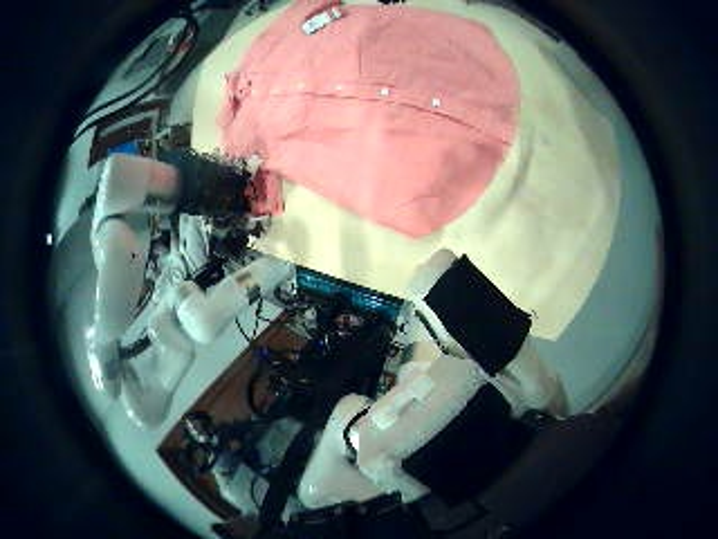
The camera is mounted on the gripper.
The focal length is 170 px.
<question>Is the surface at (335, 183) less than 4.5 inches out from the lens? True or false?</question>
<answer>false</answer>
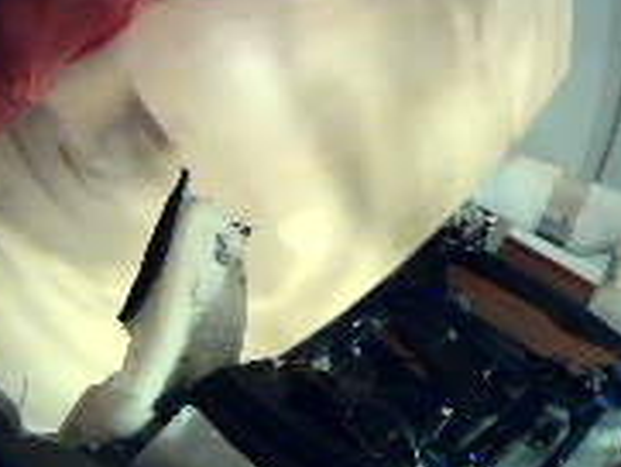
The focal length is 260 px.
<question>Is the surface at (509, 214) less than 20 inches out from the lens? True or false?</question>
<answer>true</answer>
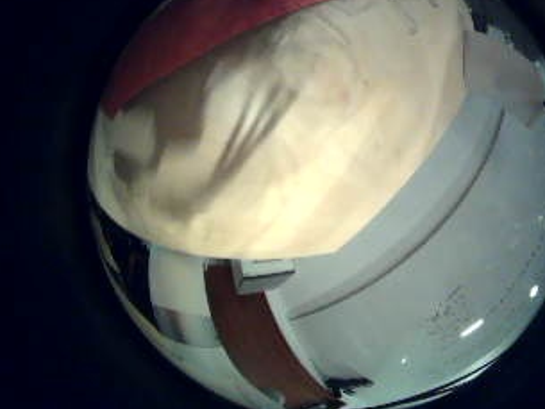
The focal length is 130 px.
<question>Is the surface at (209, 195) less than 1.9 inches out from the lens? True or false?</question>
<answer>false</answer>
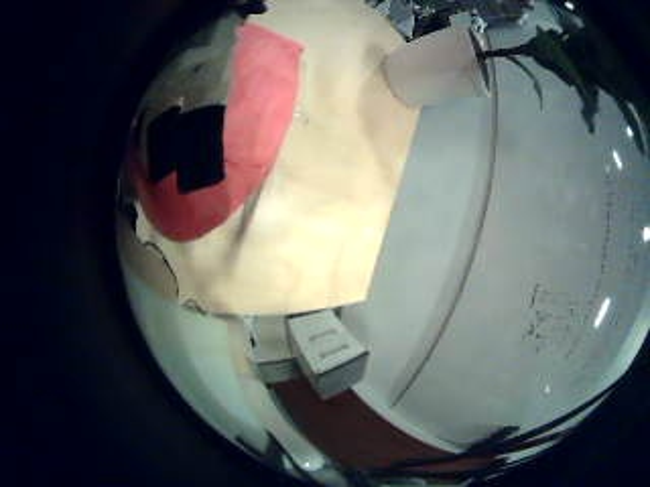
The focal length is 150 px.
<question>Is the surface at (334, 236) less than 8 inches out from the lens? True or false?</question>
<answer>false</answer>
